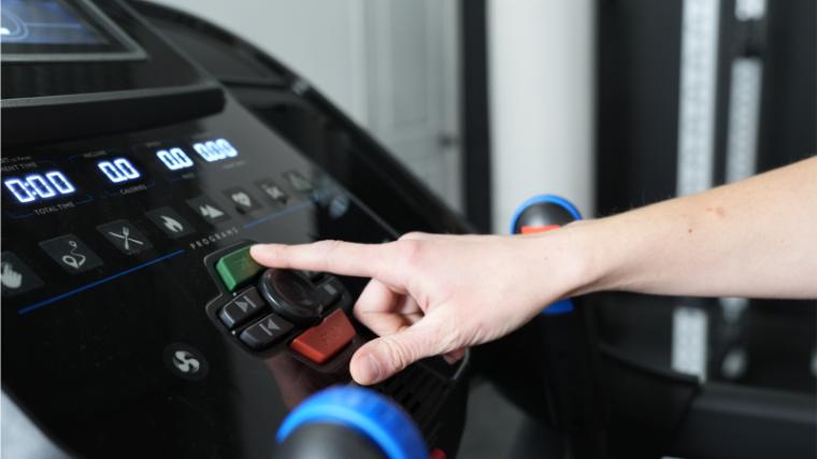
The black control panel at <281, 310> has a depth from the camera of 24 inches.
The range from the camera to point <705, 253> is 28 inches.
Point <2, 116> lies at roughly 24 inches from the camera.
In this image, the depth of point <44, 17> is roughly 28 inches.
